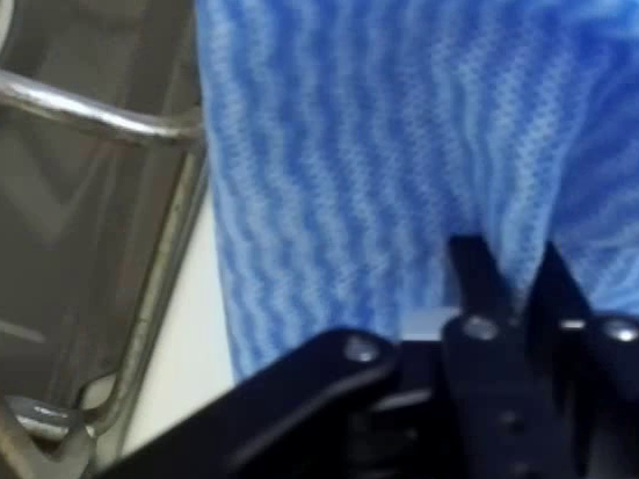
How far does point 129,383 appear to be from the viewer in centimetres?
24.8

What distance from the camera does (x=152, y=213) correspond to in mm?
240

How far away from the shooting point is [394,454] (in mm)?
123

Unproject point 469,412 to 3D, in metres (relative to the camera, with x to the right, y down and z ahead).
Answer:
(0.018, 0.020, 0.100)

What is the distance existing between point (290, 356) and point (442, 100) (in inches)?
2.07

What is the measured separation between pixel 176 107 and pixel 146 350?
0.070 m

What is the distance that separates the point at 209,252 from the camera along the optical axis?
0.232 m

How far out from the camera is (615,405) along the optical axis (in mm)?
110

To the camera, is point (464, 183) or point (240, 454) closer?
point (240, 454)

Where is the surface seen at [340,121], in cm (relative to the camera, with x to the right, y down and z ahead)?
(0.4, -2.0, 14.6)

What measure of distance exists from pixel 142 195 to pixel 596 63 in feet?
0.464

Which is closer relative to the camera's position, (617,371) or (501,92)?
(617,371)

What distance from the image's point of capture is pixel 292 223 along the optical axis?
0.157 m

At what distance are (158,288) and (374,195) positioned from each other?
0.330 ft

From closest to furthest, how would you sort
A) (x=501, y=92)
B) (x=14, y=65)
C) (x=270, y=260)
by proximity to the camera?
(x=501, y=92) < (x=270, y=260) < (x=14, y=65)

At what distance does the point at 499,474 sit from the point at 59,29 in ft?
0.582

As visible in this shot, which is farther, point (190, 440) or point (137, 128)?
point (137, 128)

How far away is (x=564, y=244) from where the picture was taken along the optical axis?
15.4cm

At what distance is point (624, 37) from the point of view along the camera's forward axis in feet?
0.433

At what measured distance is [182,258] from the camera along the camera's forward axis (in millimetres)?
233

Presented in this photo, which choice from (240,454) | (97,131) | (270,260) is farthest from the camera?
(97,131)

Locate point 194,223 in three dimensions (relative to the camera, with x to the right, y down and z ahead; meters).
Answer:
(-0.033, -0.004, 0.229)

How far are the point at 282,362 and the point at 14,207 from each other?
0.155m
